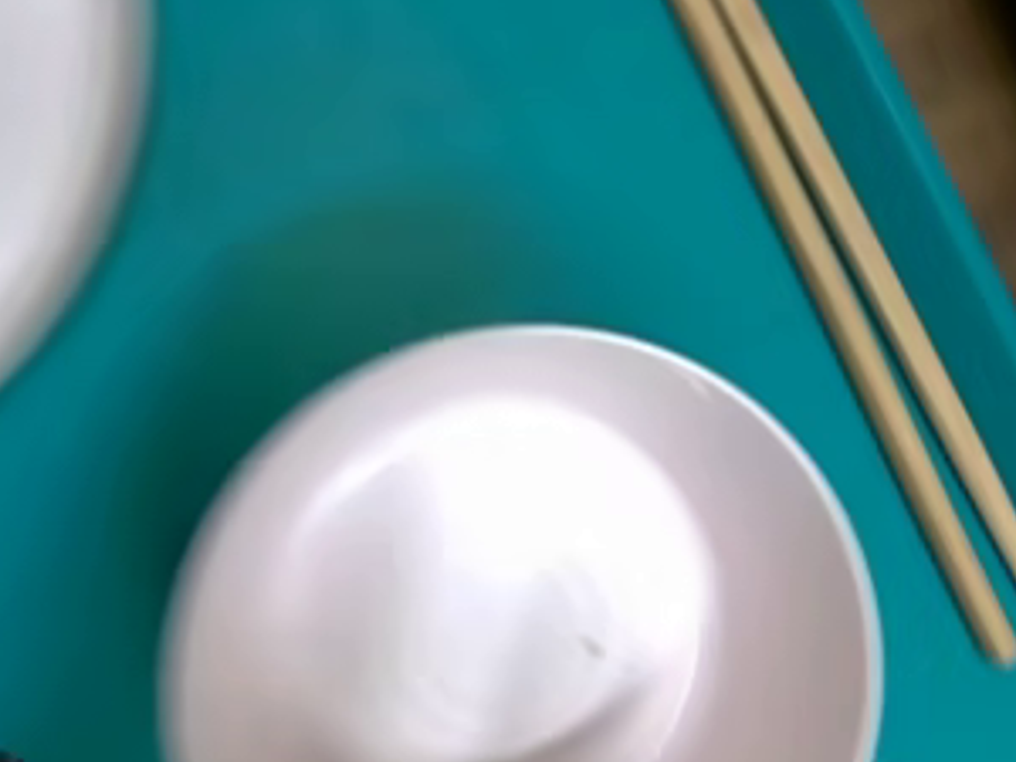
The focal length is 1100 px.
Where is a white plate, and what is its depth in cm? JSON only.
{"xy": [523, 651], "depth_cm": 21.3}
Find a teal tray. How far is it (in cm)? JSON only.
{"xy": [438, 154], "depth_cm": 22.2}
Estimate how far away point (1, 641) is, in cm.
21.9
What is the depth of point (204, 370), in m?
0.220
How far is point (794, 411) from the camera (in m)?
0.234
